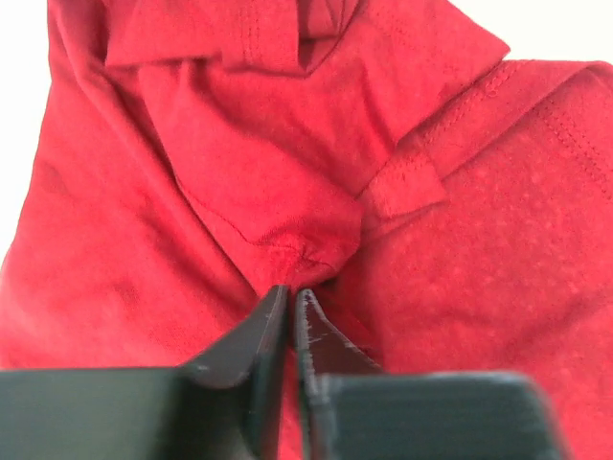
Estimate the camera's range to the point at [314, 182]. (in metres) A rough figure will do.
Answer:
0.15 m
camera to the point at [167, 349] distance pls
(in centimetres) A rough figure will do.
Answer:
16 cm
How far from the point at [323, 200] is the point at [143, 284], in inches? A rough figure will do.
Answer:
4 in
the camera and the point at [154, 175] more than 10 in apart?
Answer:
no
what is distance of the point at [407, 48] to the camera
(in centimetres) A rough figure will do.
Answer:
15 cm
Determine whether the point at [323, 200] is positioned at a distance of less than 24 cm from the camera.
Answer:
yes
